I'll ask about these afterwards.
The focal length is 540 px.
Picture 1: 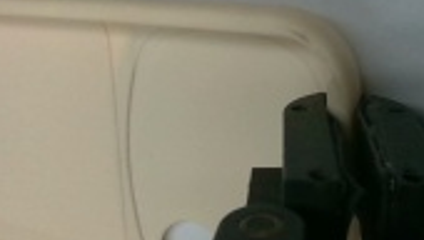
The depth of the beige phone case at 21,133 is fifteen centimetres.
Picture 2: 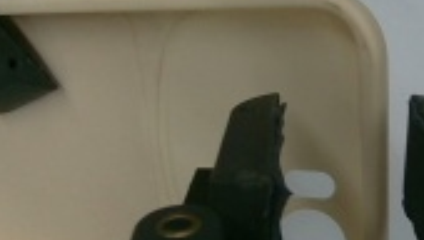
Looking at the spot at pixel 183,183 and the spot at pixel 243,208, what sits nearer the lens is the spot at pixel 243,208.
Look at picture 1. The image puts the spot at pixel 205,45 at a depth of twelve centimetres.
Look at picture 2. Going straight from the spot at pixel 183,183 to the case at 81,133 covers three centimetres.
